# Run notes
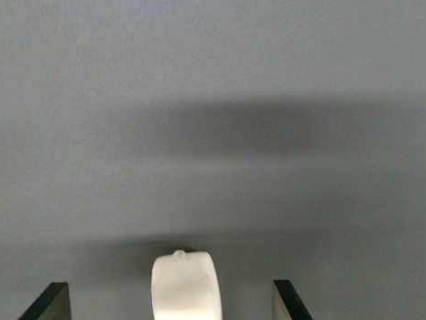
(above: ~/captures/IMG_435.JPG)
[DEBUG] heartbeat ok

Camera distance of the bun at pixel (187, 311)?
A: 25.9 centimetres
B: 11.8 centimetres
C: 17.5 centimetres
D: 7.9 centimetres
C
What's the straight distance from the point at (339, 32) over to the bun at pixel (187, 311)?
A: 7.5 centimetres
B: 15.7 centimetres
B
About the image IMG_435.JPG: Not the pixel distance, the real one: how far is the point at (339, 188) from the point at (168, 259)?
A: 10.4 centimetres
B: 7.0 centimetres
A
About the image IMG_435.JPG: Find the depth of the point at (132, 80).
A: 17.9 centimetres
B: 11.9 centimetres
A
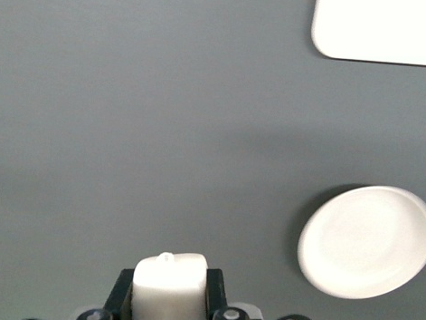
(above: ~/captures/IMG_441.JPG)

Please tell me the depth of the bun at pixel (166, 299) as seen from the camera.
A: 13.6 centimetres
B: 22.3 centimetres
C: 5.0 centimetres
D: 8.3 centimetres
A
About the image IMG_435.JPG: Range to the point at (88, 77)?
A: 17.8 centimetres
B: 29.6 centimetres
A
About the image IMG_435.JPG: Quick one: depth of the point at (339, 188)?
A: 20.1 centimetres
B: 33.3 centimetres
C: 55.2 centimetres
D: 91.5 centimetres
A
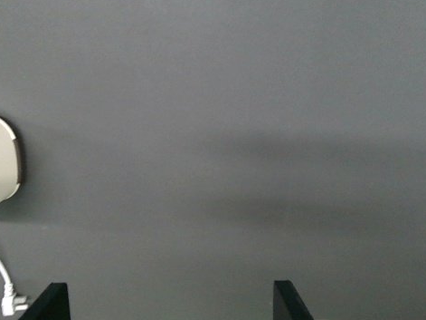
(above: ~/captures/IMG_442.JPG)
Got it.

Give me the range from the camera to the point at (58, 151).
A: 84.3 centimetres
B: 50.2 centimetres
B
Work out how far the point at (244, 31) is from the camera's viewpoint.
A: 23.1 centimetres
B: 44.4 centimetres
B
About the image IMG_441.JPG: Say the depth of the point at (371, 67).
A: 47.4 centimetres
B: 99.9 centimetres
A
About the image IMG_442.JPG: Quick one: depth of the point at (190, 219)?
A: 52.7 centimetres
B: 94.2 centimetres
A
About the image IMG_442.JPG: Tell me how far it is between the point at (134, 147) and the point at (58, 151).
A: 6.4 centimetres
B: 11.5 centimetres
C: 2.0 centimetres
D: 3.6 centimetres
B
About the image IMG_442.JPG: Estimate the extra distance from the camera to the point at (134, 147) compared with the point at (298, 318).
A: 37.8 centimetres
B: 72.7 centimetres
A
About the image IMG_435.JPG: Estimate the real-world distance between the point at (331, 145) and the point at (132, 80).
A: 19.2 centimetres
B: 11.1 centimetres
B
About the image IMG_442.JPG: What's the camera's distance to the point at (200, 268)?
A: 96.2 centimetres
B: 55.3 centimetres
B
